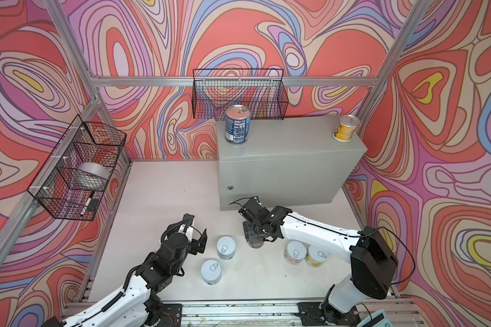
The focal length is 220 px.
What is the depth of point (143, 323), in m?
0.620
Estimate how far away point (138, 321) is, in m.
0.603
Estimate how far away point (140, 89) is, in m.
0.970
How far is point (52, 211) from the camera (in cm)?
67.5
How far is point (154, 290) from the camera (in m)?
0.576
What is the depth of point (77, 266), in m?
0.835
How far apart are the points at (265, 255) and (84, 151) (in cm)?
79.3
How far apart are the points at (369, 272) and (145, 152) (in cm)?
113.6
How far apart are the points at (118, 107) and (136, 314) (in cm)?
86.9
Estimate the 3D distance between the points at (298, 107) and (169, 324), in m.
1.055
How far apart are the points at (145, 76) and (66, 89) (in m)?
0.293
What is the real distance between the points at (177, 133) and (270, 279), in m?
0.817
